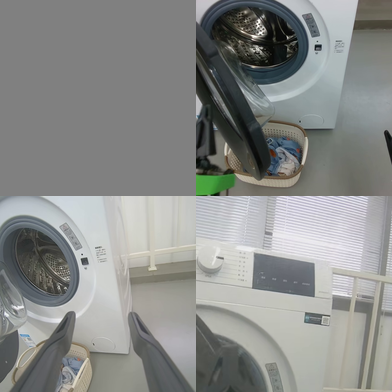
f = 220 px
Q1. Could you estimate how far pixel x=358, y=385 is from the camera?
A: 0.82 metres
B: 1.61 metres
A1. B

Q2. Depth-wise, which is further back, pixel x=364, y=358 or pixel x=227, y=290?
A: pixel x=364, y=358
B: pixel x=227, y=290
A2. A

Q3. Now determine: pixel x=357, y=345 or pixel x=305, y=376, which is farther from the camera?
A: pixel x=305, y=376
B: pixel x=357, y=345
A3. B

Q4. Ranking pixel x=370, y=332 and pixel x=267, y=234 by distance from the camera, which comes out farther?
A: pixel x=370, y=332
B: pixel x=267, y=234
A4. A

